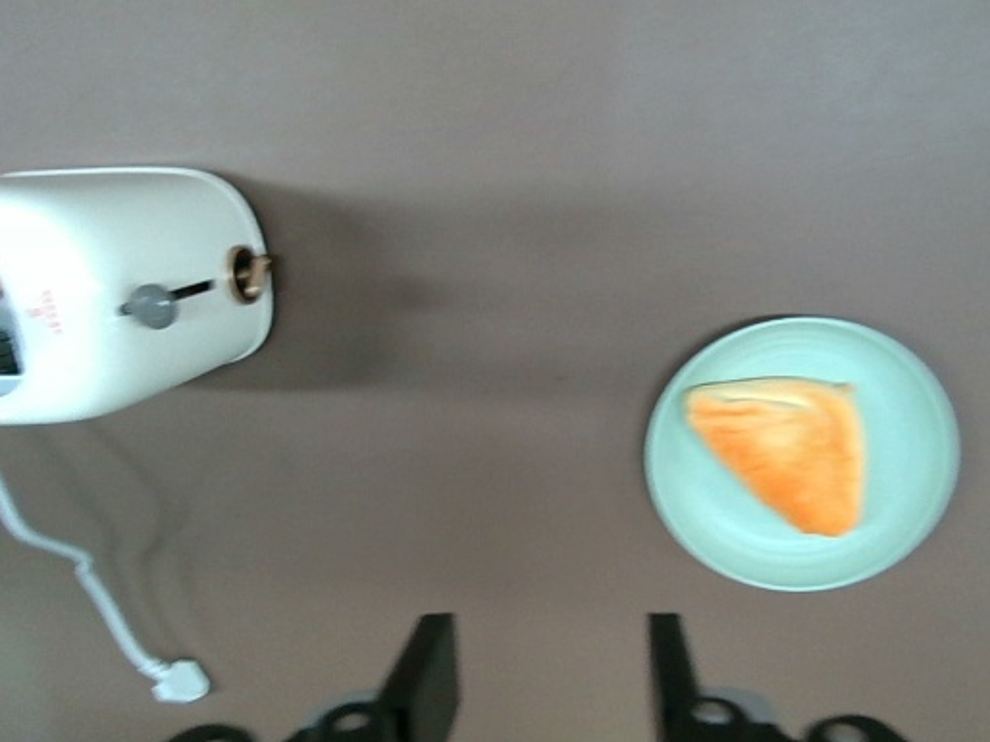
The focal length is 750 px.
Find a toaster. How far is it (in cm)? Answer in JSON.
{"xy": [114, 291], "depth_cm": 38.4}
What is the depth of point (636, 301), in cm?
50.2
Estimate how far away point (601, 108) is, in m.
0.467
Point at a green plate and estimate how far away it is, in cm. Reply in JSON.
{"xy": [904, 511], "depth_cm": 51.1}
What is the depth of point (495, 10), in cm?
45.7
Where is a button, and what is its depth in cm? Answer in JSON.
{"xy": [151, 309], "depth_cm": 38.8}
